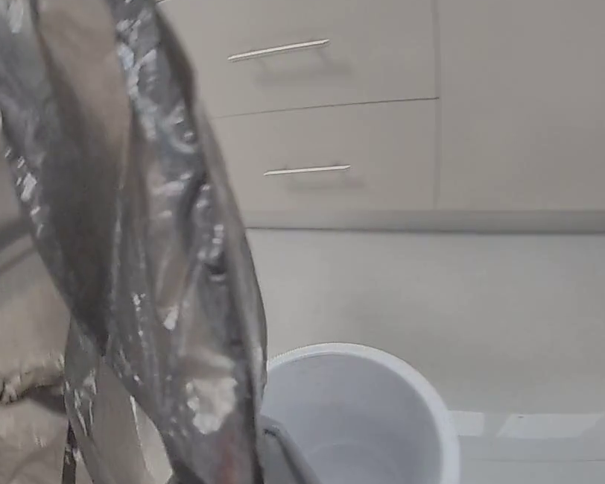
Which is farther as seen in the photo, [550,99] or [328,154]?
[328,154]

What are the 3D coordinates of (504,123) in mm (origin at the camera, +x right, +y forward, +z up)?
(314, 550, 174)

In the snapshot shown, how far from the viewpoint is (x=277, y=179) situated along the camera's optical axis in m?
0.73

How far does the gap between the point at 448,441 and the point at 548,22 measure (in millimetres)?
507

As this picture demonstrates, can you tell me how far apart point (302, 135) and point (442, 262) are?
373 millimetres

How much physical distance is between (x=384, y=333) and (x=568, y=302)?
0.34 metres

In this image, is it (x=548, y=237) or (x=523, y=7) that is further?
(x=548, y=237)

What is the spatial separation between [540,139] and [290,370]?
1.665ft

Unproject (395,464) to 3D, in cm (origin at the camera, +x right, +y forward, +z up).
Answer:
(12.8, 47.0, -28.9)

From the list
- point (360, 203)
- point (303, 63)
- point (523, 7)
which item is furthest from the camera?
point (360, 203)

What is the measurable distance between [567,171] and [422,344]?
37.4 cm

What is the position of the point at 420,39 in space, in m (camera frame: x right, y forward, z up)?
(0.171, 0.488, 0.274)

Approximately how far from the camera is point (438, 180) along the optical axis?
0.66 m

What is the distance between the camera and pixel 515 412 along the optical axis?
1.759ft

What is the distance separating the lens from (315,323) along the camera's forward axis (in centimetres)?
71.6

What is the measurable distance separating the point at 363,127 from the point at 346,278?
0.30m

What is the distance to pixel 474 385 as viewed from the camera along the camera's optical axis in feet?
1.90

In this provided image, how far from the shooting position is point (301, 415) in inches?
17.66

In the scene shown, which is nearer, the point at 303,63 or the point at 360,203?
the point at 303,63

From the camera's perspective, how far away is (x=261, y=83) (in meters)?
0.59

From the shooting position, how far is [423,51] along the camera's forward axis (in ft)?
1.64

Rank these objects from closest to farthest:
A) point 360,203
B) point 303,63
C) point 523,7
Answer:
point 523,7, point 303,63, point 360,203

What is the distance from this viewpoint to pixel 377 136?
61.9 centimetres
